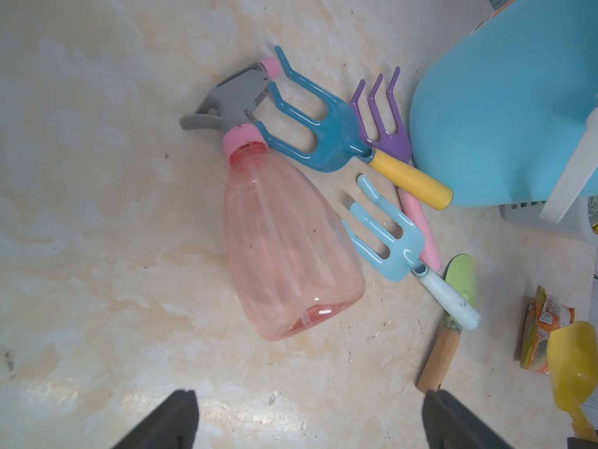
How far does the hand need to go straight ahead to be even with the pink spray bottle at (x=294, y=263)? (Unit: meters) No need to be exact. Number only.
0.07
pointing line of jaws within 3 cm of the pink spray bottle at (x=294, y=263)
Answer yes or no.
Yes.
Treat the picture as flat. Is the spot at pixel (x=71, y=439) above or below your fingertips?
Below.
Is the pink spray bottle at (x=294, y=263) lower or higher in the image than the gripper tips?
Higher.
